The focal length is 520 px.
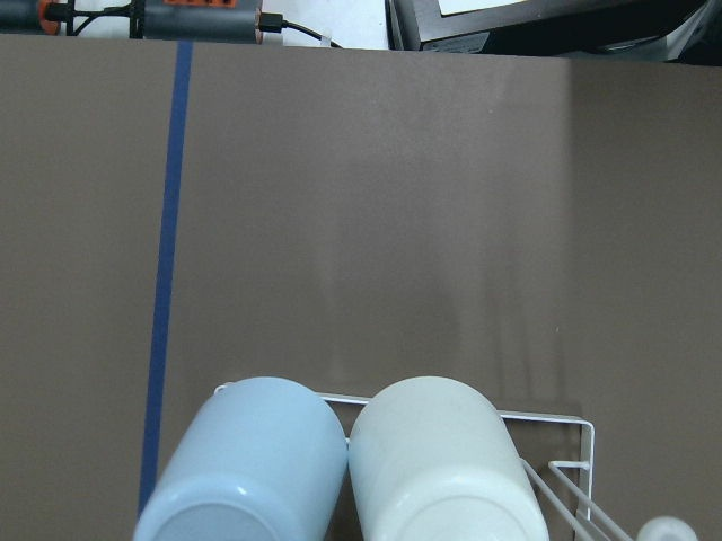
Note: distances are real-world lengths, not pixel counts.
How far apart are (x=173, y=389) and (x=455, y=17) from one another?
1.060 feet

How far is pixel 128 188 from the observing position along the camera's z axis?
0.33 metres

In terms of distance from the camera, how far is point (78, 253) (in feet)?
1.08

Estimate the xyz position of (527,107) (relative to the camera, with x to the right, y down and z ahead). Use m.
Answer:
(0.107, -0.105, 0.339)

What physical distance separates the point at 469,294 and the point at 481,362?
0.141ft

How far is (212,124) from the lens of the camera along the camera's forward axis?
13.26 inches

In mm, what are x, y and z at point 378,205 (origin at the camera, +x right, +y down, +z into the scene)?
(10, -40, 334)

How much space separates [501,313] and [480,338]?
21mm

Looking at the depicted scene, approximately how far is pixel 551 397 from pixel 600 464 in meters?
0.05

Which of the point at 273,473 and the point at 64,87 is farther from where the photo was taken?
the point at 64,87

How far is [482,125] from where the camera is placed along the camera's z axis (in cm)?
33.8

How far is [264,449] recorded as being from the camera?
18.1 centimetres

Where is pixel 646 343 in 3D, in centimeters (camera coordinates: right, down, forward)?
(18.0, 4.7, 32.9)

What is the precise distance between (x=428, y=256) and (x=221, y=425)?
7.03 inches

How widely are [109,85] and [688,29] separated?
45.5 centimetres

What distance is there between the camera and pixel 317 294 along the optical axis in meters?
0.33

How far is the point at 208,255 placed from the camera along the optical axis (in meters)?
0.33

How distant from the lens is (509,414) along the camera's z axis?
0.32 meters

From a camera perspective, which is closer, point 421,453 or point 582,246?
point 421,453

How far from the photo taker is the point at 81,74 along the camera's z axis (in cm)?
33.8
